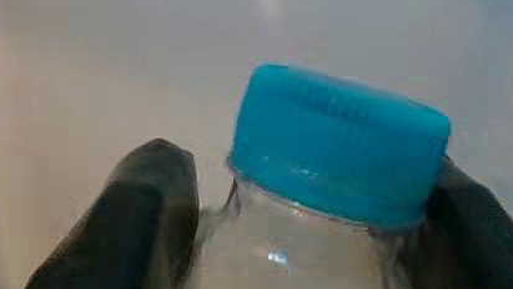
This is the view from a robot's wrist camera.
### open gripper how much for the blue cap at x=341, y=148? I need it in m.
0.019 m

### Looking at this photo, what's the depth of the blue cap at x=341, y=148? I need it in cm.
7.1 cm

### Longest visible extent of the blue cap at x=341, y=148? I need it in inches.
1.2 in

